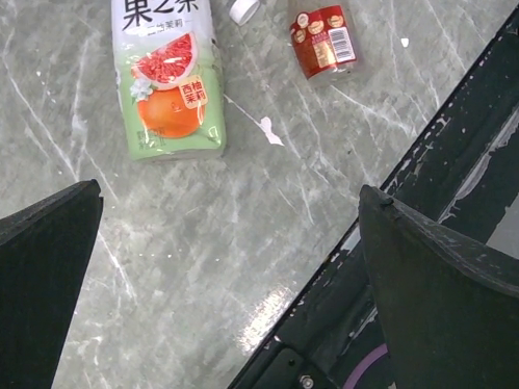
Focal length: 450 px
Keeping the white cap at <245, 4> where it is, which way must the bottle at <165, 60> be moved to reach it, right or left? right
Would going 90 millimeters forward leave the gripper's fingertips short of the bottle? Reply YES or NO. YES.
